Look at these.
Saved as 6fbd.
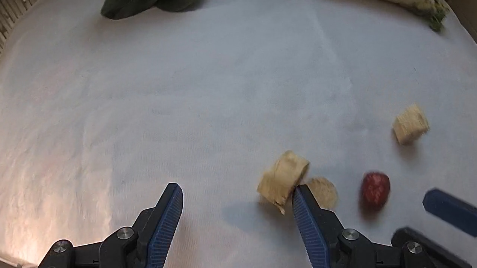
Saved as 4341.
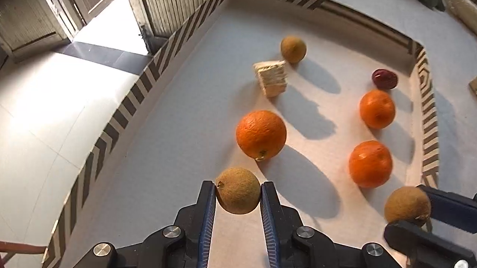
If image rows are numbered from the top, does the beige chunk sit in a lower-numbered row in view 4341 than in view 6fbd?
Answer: yes
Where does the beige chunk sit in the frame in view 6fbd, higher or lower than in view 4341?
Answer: lower
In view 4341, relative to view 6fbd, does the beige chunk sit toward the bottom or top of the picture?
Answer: top
